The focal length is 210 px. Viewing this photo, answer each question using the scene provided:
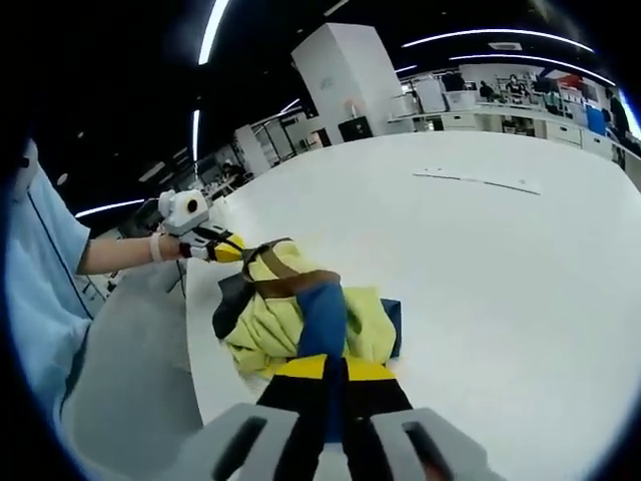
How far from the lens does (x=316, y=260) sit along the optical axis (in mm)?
309

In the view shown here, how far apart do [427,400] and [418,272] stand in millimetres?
137

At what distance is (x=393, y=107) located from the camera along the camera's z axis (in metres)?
2.081

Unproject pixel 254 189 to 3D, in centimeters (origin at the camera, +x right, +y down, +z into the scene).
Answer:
(-44.3, -39.2, 111.9)

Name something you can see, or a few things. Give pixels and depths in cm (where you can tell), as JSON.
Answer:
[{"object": "garment", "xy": [300, 321]}, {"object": "table", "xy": [501, 301], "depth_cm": 14.6}, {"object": "white pillar", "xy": [346, 75]}, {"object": "thin strip", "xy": [486, 182], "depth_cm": 30.9}]

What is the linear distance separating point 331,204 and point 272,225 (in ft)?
0.498

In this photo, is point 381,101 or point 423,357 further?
point 381,101

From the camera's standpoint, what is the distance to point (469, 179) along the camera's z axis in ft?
1.100

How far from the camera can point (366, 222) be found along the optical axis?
1.125 feet

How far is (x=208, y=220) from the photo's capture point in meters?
0.342

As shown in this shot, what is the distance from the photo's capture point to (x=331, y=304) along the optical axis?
5.55 inches

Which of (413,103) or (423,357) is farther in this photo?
(413,103)

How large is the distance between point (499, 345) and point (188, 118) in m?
5.206

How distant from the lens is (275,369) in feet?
0.594

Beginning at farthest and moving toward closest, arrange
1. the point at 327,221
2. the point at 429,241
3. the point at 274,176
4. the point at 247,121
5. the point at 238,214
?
the point at 247,121, the point at 274,176, the point at 238,214, the point at 327,221, the point at 429,241

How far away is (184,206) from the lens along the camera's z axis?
287mm

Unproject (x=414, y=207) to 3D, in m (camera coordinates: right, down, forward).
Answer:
(0.136, -0.083, 0.325)

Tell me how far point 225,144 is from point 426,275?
20.453ft
